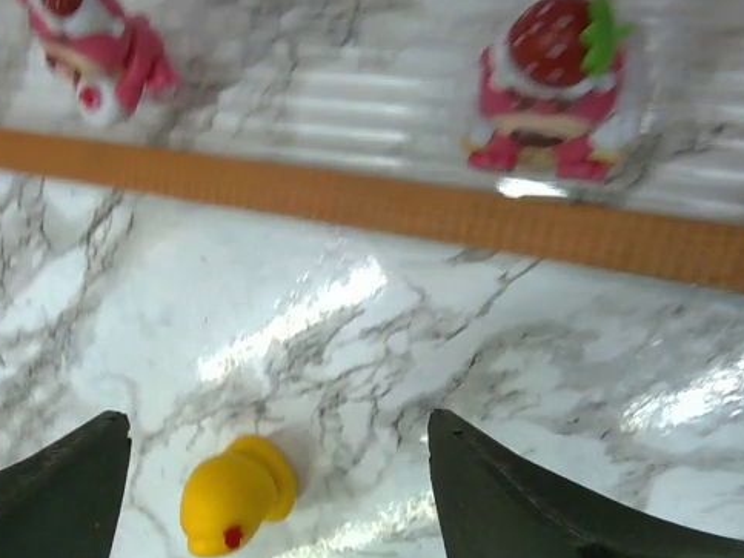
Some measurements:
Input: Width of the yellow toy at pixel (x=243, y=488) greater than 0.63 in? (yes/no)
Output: Yes
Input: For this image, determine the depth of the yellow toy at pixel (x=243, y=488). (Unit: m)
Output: Approx. 0.24 m
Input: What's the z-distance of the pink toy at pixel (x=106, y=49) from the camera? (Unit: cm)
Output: Approx. 22 cm
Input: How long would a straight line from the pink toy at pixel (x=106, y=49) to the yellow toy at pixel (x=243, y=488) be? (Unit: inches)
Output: Approx. 7 in
